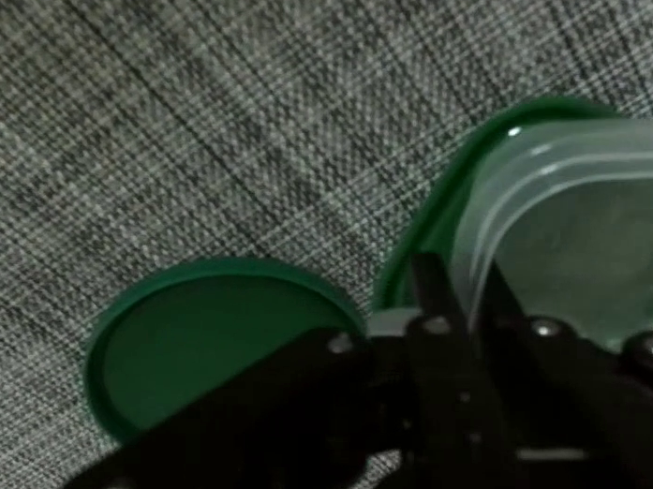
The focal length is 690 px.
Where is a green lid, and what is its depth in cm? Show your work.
Pixel: (214, 312)
Edges: (84, 384), (314, 275)
Size in pixels = sqrt((314 - 84)^2 + (384 - 275)^2) = 255 px
Real size: about 7.5 cm
Depth = focal length * real size / size in pixels = 690 * 7.5 / 255 = 20.3 cm
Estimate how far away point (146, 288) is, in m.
0.186
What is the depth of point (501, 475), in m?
0.082
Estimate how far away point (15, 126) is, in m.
0.160
